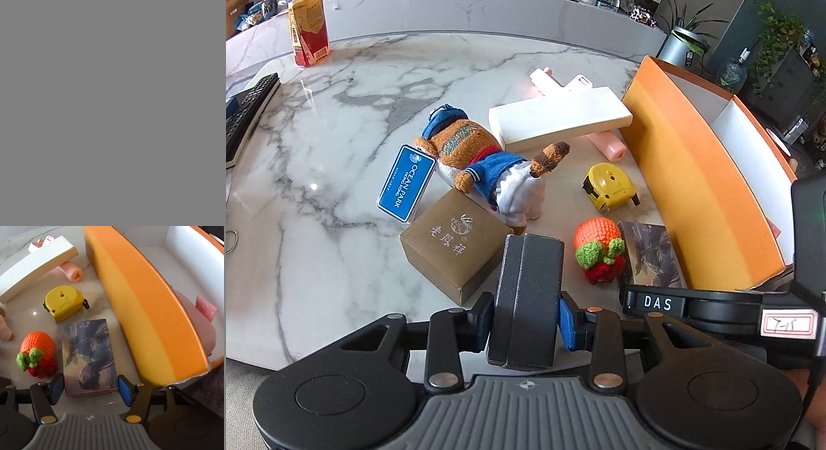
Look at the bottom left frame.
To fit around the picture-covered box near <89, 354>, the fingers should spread six centimetres.
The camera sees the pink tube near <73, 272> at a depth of twenty-one centimetres.
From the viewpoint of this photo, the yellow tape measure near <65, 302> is nineteen centimetres away.
